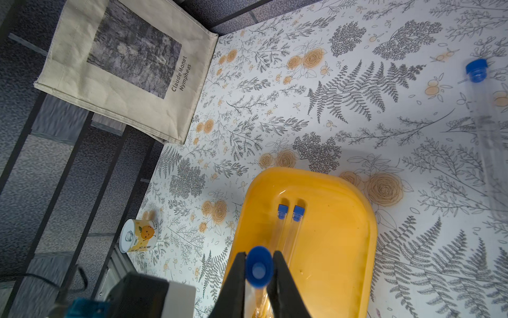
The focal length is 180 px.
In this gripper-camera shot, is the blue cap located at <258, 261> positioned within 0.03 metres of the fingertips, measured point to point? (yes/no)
yes
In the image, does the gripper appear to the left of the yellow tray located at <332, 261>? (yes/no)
yes
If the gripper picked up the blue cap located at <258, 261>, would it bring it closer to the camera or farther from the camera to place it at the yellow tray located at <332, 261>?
farther
